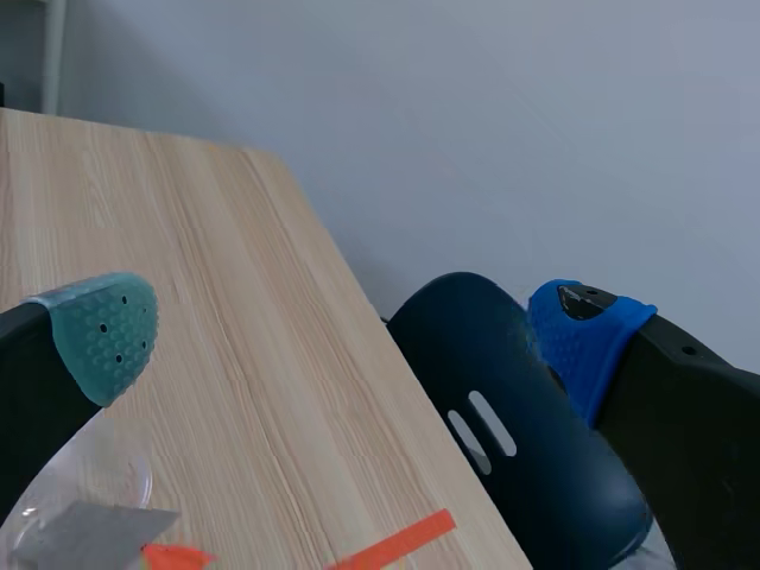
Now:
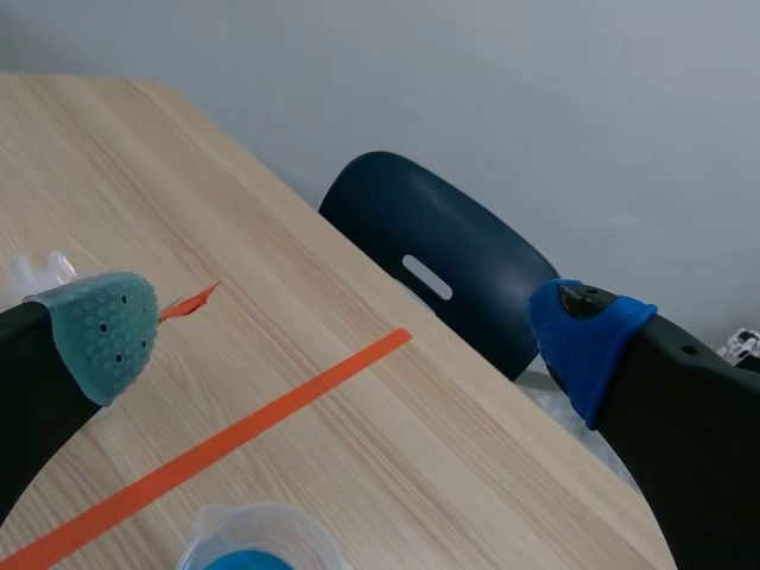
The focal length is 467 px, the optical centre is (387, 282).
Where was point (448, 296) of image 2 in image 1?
[511, 452]
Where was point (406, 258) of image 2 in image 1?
[473, 393]
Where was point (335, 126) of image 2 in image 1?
[434, 219]
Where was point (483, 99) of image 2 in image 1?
[600, 226]
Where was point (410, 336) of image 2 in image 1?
[453, 524]
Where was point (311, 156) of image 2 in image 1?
[403, 241]
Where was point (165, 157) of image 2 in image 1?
[250, 241]
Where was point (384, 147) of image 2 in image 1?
[480, 250]
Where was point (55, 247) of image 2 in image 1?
hidden
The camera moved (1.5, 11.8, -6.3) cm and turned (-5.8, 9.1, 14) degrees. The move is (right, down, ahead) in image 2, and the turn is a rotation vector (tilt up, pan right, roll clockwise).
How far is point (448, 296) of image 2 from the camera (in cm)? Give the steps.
Same point in image 1: (511, 452)
Lens distortion: small
Without the rotation = (511, 452) rotated by (5.8, -9.1, -14) degrees = (462, 372)
Shift in y = 372 - 296 = 76 px
Pixels from centre = 372 - 282 = 90 px
Depth = (focal length × move down - pixels from centre × move ahead) / shift = (467 × 11.8 - 90 × (-6.3)) / 76 = (5510.6 - (-567)) / 76 = 6077.6 / 76 = 80.0 cm
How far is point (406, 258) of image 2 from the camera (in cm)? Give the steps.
Same point in image 1: (473, 393)
Lens distortion: small
Without the rotation = (473, 393) rotated by (5.8, -9.1, -14) degrees = (415, 329)
Shift in y = 329 - 258 = 71 px
Pixels from centre = 329 - 282 = 47 px
Depth = (focal length × move down - pixels from centre × move ahead) / shift = (467 × 11.8 - 47 × (-6.3)) / 71 = (5510.6 - (-296.1)) / 71 = 5806.7 / 71 = 81.8 cm
